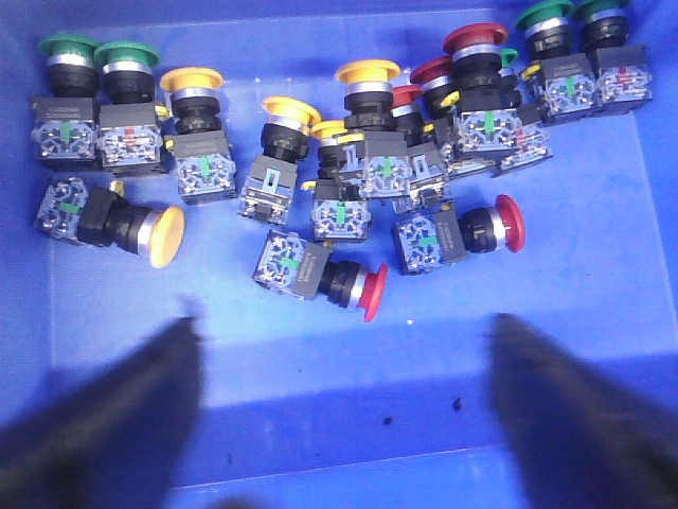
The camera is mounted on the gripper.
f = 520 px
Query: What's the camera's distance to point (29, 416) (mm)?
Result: 70
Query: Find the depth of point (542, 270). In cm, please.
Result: 35.0
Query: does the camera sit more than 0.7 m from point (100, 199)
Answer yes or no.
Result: No
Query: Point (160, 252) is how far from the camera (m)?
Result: 0.302
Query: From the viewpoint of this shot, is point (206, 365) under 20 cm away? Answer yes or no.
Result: No
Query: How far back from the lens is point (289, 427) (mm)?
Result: 320
